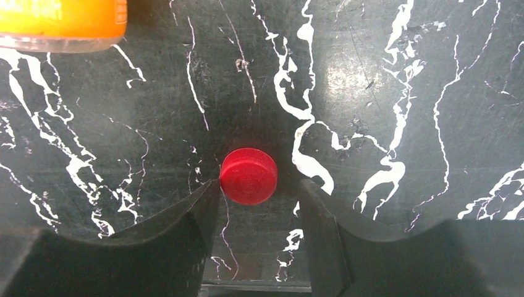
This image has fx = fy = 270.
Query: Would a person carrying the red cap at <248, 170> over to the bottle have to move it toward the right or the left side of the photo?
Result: left
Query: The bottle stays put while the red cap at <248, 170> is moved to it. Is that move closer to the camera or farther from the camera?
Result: closer
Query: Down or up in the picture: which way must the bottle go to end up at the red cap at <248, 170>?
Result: down
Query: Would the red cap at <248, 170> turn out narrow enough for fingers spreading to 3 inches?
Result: Yes
